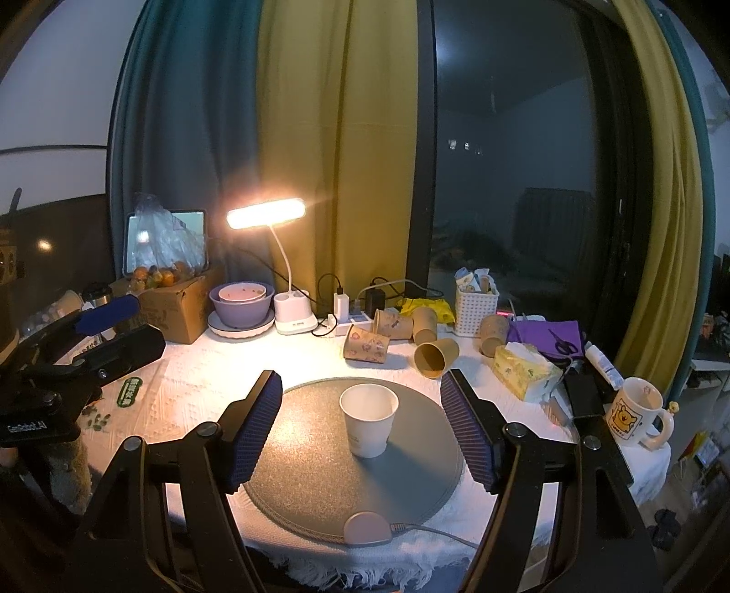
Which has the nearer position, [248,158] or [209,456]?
[209,456]

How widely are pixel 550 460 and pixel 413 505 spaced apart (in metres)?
0.273

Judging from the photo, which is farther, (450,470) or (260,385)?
(450,470)

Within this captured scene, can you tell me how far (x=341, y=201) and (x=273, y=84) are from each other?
33.5 cm

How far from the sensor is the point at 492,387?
1.539ft

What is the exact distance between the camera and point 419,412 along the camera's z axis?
41.7 cm

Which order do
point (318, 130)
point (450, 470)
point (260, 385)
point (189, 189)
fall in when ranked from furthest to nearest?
point (189, 189) → point (318, 130) → point (450, 470) → point (260, 385)

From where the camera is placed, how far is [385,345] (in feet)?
1.764

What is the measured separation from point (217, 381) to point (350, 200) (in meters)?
0.482

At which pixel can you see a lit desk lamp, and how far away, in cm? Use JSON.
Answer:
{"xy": [267, 215], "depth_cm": 49.9}

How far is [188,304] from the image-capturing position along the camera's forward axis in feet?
1.784

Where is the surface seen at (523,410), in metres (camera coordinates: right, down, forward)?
(0.277, 0.193, 0.396)

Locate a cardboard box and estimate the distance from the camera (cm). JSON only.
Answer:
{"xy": [178, 310], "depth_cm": 52.0}

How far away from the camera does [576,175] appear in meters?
0.775

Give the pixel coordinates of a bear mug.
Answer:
(637, 413)

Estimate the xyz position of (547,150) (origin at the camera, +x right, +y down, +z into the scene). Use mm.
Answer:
(650, -515, 720)

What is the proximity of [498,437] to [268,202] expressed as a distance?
0.514 m

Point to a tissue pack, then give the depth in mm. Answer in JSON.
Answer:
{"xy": [525, 372], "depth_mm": 419}

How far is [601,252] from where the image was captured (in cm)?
81.7

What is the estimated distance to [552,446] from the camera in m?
0.065

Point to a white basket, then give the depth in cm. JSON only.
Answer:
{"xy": [477, 308], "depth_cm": 63.2}

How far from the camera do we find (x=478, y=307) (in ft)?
2.069
